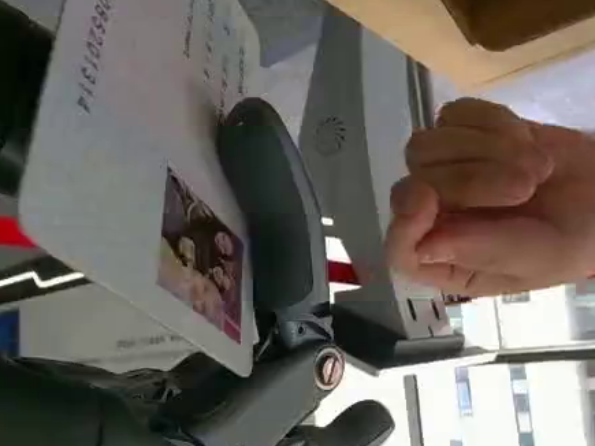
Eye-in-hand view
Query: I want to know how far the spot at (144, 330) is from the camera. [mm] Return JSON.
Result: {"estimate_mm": 3616}
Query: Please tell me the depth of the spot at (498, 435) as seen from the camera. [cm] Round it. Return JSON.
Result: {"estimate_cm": 325}
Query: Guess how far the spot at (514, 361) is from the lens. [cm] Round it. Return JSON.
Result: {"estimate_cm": 324}
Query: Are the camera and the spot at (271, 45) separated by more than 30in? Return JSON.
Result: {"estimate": true}
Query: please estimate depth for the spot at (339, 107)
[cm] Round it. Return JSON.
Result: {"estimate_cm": 132}
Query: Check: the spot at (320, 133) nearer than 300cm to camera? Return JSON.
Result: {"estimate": true}
